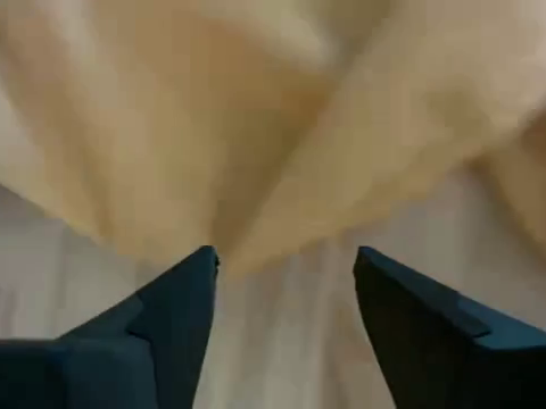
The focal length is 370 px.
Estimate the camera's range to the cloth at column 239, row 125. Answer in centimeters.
about 17.8 centimeters
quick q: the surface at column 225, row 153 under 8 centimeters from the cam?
no
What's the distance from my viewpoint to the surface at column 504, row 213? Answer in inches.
about 6.1 inches
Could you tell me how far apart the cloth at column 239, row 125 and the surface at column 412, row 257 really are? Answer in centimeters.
about 9.9 centimeters
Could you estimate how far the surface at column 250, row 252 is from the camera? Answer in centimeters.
about 16.6 centimeters
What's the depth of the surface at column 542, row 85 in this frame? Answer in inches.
about 5.5 inches
